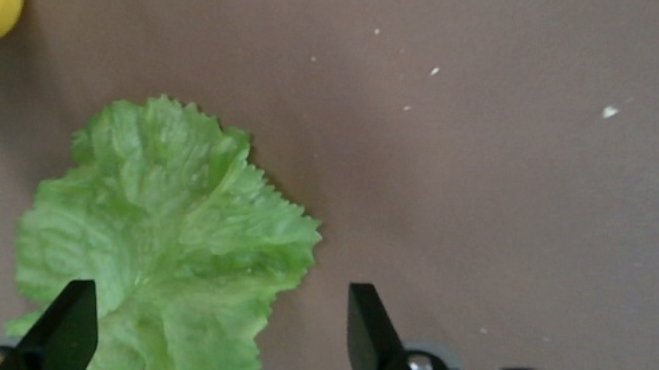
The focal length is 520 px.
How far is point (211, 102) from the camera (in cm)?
20.1
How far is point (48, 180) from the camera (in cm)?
22.0
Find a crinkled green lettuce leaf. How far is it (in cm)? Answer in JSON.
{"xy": [190, 245], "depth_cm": 20.2}
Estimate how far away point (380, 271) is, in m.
0.189
